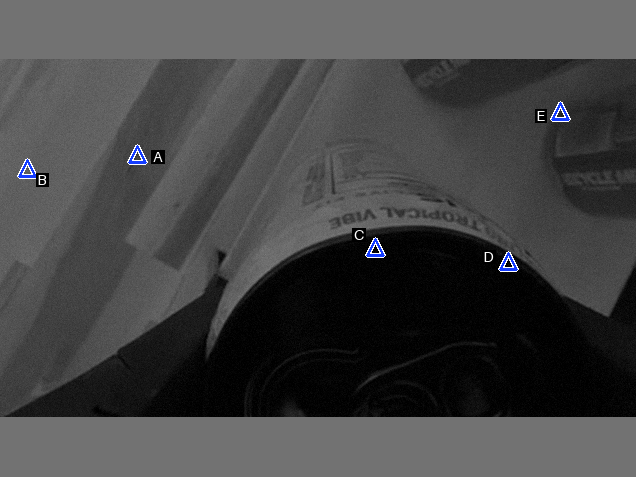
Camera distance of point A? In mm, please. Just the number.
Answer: 386
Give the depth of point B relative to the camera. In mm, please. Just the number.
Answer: 375
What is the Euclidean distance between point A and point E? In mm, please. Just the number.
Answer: 279
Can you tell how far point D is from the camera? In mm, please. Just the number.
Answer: 77
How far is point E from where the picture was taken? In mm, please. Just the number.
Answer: 281
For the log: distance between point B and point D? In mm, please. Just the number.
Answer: 379
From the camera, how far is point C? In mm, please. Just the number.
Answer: 77
